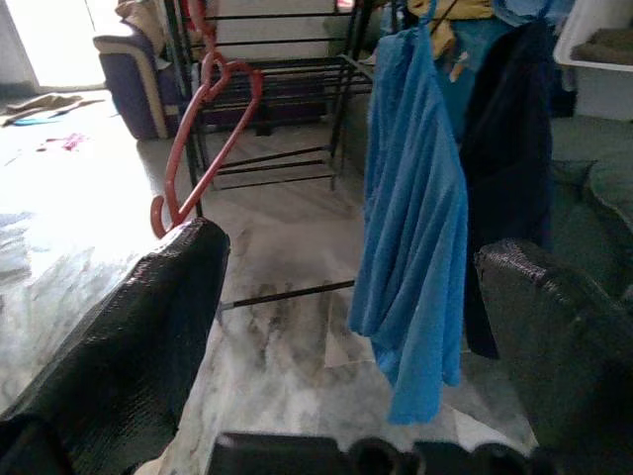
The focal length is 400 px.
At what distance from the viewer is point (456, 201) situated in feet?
1.340

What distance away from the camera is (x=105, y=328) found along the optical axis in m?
0.060

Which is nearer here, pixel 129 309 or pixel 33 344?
pixel 129 309

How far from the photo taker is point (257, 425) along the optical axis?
81.1 centimetres

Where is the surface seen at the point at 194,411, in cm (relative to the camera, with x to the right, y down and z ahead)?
(-25.4, 36.3, 83.2)

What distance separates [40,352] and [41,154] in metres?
1.154

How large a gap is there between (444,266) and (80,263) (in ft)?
3.732

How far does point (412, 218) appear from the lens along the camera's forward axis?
1.623 feet

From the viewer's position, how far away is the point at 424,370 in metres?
0.491

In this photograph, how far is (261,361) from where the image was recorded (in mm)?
930

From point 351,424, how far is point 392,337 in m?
0.323

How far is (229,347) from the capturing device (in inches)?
37.76

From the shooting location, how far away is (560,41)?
793 mm

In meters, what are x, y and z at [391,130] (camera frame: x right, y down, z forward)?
(0.098, -0.140, 0.530)

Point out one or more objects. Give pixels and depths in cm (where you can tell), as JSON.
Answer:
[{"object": "blue garment", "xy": [410, 217], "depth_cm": 49.8}, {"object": "hanger", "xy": [203, 129]}]

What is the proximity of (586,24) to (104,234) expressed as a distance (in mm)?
1388

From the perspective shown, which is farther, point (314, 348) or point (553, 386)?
point (314, 348)
